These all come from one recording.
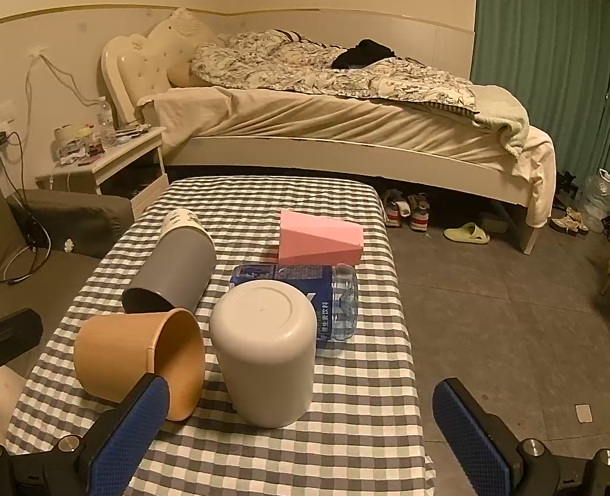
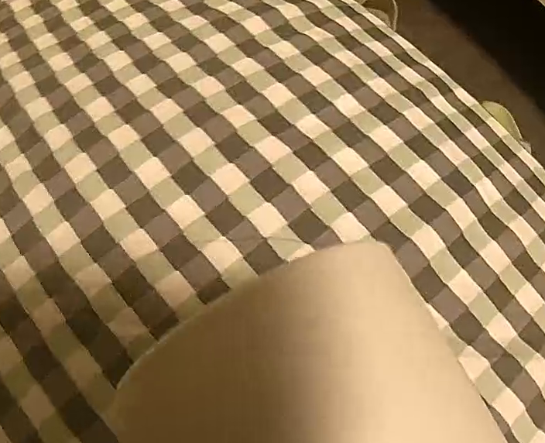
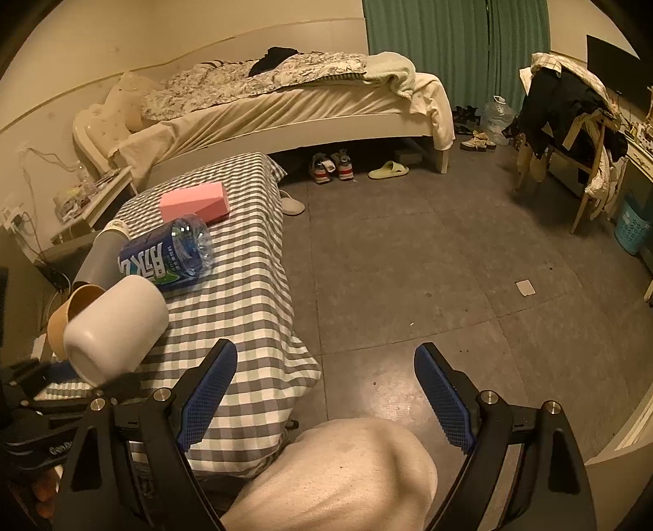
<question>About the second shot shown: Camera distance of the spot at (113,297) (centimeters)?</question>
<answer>14.2 cm</answer>
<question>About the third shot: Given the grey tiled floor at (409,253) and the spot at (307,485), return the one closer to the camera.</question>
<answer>The spot at (307,485)</answer>
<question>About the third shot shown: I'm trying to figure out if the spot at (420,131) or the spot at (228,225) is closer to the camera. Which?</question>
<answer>The spot at (228,225)</answer>
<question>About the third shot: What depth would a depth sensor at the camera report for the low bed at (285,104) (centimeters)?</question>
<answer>105.2 cm</answer>
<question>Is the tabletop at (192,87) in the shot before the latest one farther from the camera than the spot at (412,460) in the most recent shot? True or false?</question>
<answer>True</answer>
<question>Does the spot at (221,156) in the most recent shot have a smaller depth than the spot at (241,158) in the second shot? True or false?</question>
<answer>False</answer>
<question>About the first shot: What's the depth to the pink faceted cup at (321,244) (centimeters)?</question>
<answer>35.1 cm</answer>
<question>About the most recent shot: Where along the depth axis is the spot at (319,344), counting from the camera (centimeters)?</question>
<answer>75.0 cm</answer>
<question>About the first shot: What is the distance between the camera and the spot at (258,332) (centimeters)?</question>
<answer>17.7 cm</answer>
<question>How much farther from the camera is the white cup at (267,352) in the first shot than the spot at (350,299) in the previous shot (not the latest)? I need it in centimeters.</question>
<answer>9.5 cm</answer>
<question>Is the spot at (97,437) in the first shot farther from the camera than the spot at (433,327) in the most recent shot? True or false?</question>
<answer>False</answer>
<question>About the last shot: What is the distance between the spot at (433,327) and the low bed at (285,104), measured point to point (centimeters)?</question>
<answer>115.3 cm</answer>
